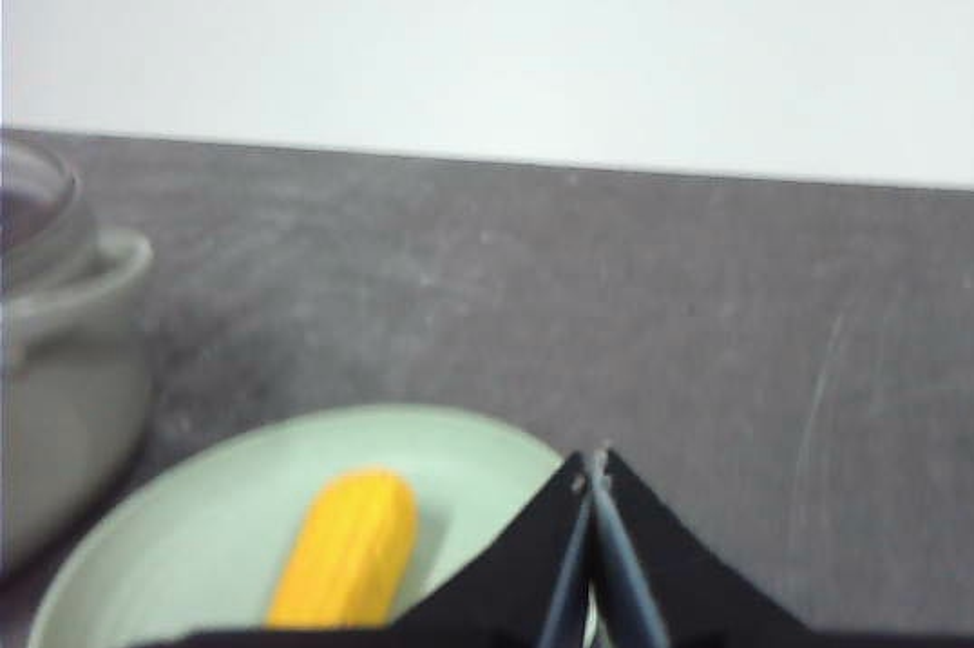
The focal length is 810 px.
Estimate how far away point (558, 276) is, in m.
0.58
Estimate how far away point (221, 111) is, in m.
0.86
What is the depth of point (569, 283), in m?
0.57
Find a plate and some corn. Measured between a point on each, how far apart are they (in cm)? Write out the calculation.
Plate: at (183, 536), depth ~ 34.0 cm
Corn: at (348, 547), depth ~ 29.5 cm
Offset across the image ~ 8.2 cm
Depth offset = 34.0 - 29.5 = 4.5 cm
Distance = sqrt(offset across the image**2 + depth offset**2) = sqrt(8.2**2 + 4.5**2) = 9.4 cm
